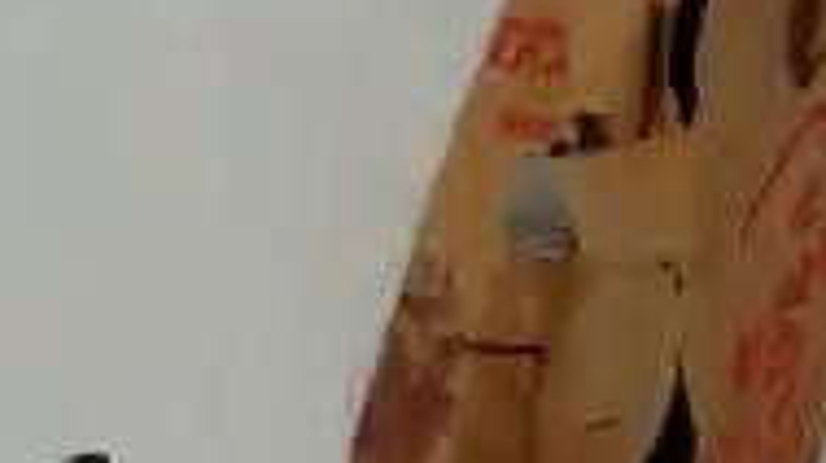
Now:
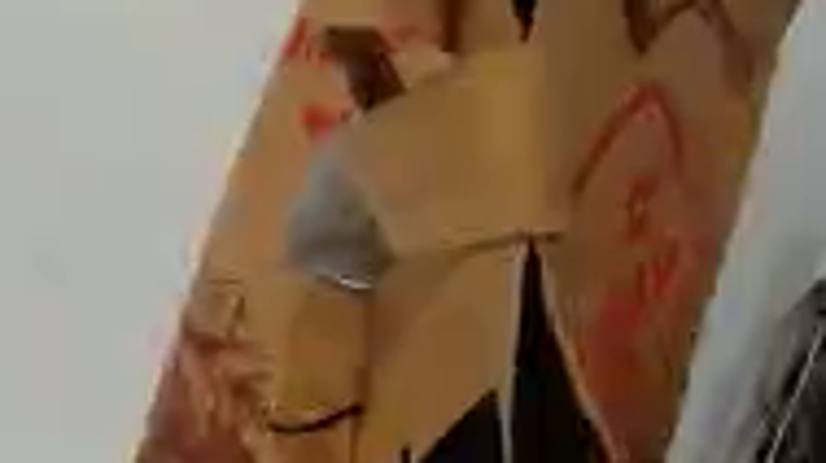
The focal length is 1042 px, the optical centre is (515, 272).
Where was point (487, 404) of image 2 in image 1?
moved
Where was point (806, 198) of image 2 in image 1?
out of view
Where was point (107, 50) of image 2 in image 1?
out of view
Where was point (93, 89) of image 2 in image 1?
out of view
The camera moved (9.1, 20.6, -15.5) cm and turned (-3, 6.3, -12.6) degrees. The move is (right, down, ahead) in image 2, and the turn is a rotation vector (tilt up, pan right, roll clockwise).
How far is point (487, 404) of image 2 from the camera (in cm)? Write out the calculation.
In image 1: it moved, so can't triangulate
Estimated depth ~ 12.8 cm
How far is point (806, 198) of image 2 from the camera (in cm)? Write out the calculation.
In image 1: out of view, so can't triangulate
Estimated depth ~ 69.0 cm
